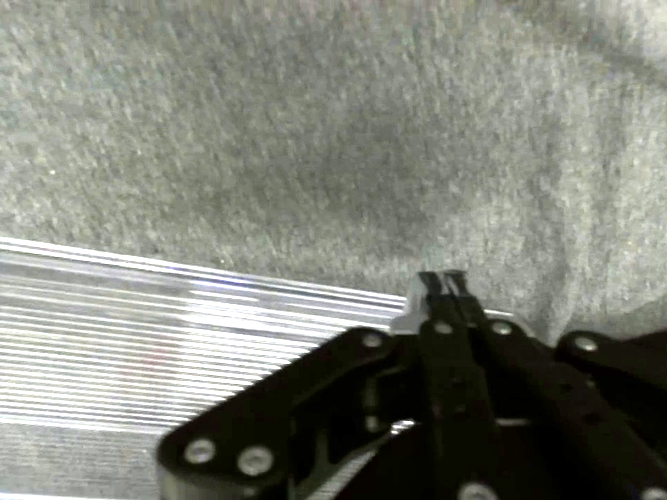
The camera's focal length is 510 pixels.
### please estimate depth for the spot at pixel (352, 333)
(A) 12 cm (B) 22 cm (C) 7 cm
A

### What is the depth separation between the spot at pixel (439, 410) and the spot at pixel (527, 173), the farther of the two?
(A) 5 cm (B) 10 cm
B

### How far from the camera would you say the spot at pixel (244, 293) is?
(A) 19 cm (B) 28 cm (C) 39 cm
A

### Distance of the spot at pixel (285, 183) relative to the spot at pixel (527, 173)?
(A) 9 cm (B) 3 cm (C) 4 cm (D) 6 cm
A

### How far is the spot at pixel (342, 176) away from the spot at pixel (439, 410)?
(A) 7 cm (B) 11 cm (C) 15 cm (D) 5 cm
B

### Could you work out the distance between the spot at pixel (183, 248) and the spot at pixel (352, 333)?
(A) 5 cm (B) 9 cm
B

